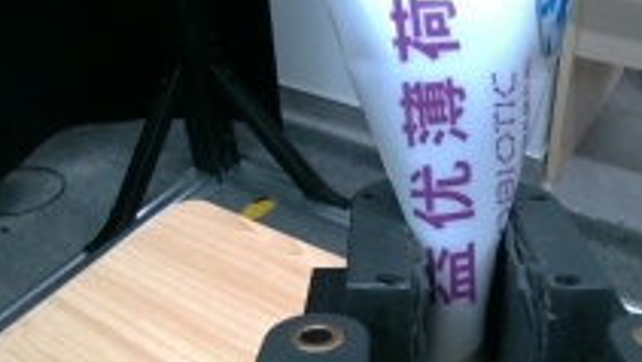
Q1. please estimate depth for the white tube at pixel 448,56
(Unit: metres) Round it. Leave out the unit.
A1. 0.08

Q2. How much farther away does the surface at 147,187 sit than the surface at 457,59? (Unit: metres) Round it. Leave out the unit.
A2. 1.45

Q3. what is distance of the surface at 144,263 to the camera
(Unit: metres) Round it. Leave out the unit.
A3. 0.51

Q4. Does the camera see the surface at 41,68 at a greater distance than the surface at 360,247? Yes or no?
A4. yes

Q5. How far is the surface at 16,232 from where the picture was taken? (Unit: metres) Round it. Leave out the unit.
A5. 1.59

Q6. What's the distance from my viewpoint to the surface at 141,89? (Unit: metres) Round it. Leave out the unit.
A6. 1.79

